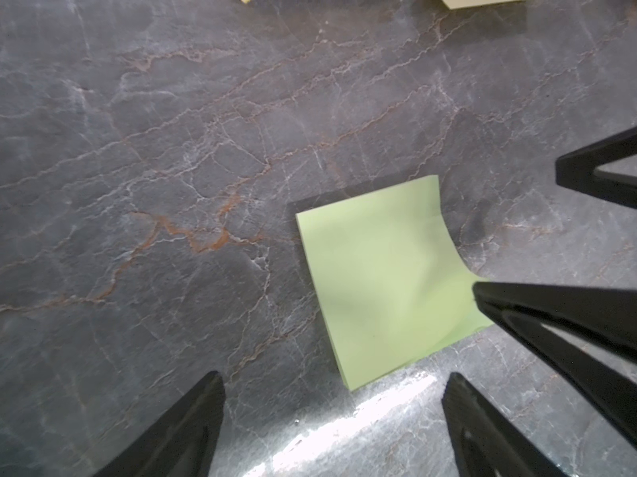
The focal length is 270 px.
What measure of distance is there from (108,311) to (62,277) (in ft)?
0.068

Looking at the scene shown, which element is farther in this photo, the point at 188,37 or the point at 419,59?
the point at 419,59

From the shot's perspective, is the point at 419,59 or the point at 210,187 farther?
the point at 419,59

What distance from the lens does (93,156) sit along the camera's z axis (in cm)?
11.4

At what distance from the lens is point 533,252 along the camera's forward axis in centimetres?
15.7

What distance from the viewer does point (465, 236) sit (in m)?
0.147

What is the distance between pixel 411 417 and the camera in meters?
0.131

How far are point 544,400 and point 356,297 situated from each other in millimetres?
129

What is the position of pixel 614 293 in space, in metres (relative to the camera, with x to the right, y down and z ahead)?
(0.073, 0.013, 0.062)

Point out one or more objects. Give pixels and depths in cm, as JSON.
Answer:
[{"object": "grey marbled tabletop", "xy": [107, 164], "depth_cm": 11.5}, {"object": "pale green square paper page", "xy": [380, 280], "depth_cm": 12.9}]

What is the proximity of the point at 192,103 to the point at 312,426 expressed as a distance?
0.149 metres

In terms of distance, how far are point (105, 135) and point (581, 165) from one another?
223 millimetres

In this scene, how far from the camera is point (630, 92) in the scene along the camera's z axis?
0.629 ft

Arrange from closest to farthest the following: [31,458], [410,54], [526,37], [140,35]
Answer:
[31,458]
[140,35]
[410,54]
[526,37]

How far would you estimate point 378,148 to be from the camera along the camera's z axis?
0.142 metres

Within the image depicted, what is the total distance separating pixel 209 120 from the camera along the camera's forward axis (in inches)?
4.94

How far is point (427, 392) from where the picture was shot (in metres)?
0.134

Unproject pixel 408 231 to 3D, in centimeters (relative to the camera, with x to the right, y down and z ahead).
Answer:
(4.7, -0.3, 13.6)
